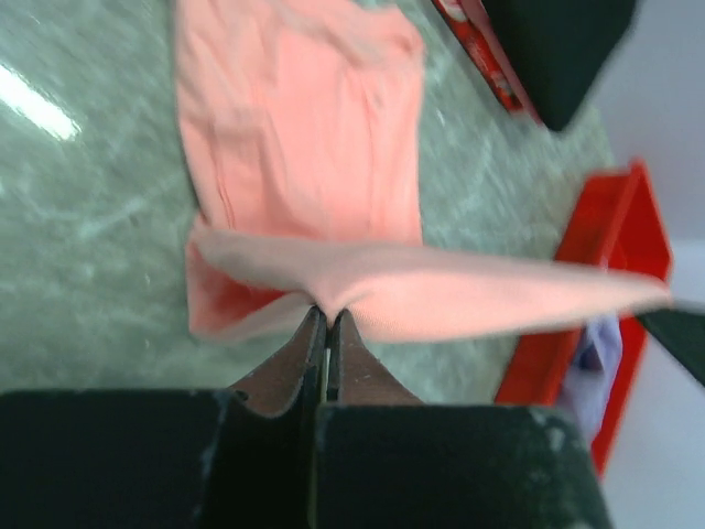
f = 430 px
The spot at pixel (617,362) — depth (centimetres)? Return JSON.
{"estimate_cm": 67.2}
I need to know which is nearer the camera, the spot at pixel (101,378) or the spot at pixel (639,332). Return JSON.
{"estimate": "spot at pixel (101,378)"}
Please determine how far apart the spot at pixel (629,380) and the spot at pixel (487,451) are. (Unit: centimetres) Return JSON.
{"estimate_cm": 85.3}
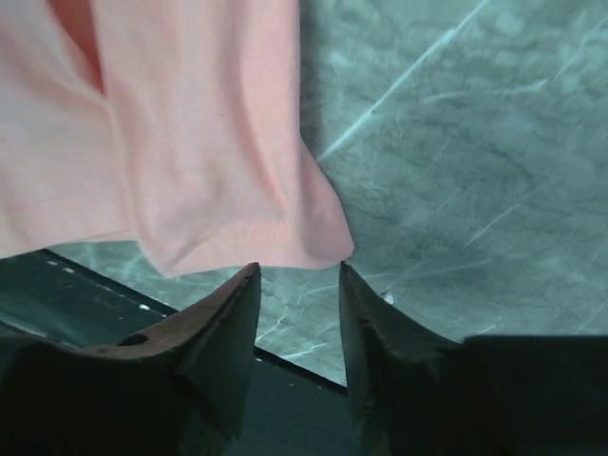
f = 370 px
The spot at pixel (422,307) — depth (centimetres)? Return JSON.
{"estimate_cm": 19.8}
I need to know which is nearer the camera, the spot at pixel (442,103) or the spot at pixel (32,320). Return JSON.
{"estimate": "spot at pixel (442,103)"}
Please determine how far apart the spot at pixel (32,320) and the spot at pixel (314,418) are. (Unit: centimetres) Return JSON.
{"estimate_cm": 20.4}
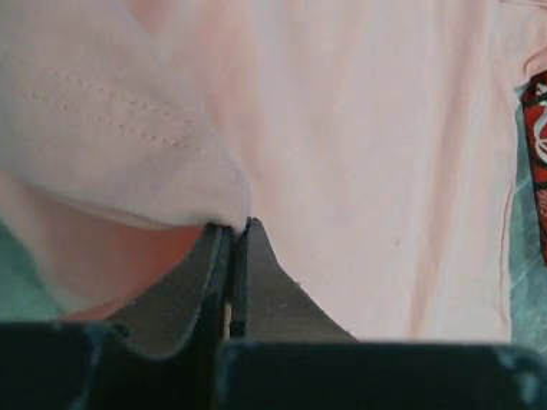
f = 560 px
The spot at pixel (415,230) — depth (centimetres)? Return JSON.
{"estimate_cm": 43.5}
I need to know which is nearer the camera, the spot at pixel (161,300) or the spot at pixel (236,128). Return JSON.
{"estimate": "spot at pixel (161,300)"}
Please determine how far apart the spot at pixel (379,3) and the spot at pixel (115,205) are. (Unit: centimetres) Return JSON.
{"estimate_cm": 23.5}
